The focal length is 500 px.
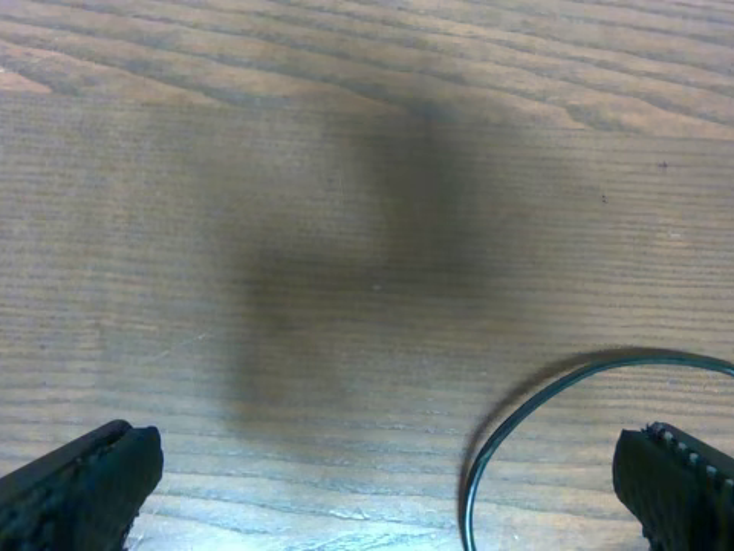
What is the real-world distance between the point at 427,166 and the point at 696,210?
0.437ft

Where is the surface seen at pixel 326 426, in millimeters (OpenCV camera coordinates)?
(-16, 60, 200)

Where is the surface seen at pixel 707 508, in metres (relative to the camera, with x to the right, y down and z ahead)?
(0.050, 0.035, 0.070)

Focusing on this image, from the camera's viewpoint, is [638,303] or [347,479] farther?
[638,303]

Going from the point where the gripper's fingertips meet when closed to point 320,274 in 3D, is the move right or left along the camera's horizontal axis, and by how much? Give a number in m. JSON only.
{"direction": "left", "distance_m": 0.024}

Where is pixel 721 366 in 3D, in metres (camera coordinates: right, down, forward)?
(0.159, 0.041, 0.213)

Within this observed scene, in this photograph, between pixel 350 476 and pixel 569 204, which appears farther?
pixel 569 204

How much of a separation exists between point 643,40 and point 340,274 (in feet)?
0.66

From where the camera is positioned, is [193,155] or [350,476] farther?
[193,155]

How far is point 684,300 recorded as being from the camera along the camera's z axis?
221 millimetres

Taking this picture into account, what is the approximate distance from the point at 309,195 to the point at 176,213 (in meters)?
0.06

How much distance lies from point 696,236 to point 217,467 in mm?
237

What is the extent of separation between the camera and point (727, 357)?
0.22 meters

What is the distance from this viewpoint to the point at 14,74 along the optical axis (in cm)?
22.6

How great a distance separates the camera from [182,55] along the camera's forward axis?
233 millimetres

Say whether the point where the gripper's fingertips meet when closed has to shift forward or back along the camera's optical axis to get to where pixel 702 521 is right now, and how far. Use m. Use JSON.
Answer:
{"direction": "back", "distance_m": 0.024}

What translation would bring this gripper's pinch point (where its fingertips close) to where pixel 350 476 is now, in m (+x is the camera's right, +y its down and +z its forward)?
(-0.010, 0.046, 0.101)

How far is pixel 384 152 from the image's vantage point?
0.23m

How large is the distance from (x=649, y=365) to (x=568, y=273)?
54 mm

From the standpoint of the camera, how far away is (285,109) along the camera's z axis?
0.23 m

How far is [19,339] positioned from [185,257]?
0.07 m

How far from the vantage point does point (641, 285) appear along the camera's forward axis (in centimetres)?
22.1

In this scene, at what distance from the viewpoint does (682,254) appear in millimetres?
226

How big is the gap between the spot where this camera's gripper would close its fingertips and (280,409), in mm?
114

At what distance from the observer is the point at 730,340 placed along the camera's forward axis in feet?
0.71
